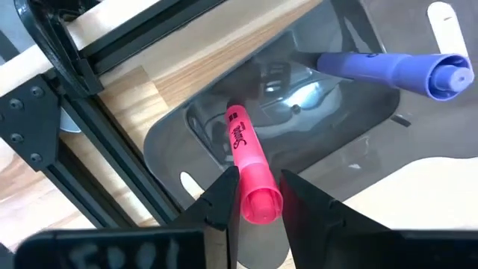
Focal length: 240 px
Aligning the TCP with the purple marker requires a shift to the right.
The TCP, moving up or down in the tool frame to center on the purple marker, needs to go 46 mm up.
The pink highlighter lies roughly 14 mm from the fingertips.
